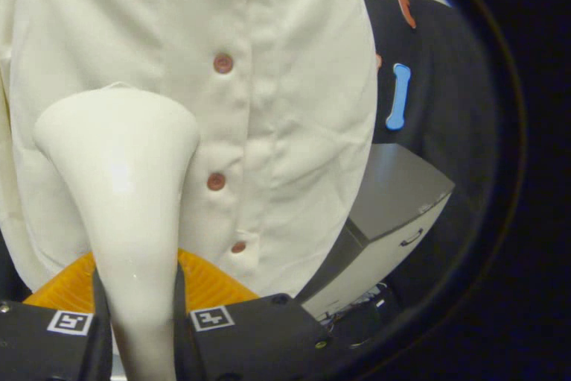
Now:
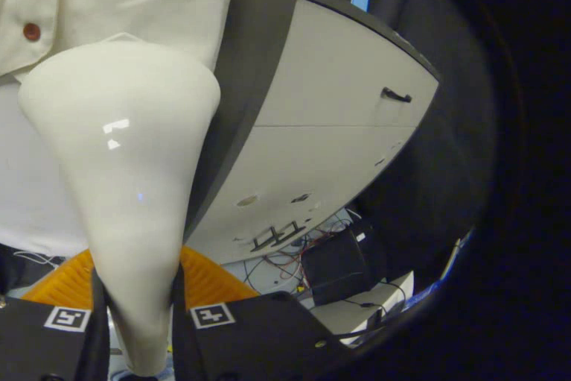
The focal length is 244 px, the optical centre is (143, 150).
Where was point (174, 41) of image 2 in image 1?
[303, 277]
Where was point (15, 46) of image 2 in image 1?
hidden
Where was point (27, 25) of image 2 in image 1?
hidden
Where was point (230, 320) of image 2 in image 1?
on the gripper
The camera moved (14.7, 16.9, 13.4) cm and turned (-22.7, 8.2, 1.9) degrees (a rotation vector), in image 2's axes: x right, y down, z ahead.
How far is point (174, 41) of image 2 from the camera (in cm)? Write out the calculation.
Same point in image 1: (303, 277)
Lens distortion: too large to triangulate
Depth ≈ 16.5 cm
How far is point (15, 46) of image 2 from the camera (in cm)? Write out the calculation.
Same point in image 1: hidden, so can't triangulate
Depth ≈ 14.6 cm
